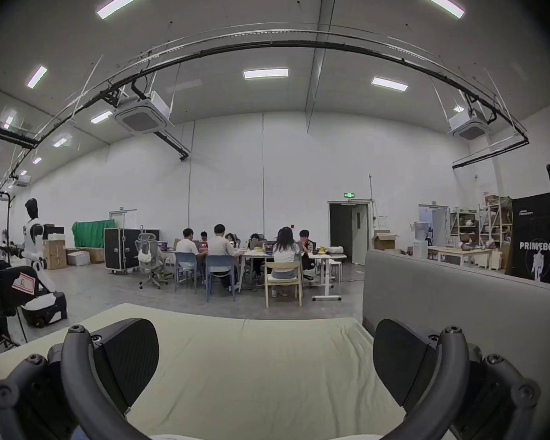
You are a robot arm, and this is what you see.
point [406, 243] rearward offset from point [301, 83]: 1.1 meters
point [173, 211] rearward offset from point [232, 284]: 3.2 meters
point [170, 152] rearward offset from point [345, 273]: 1.2 meters
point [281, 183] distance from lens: 6.3 meters
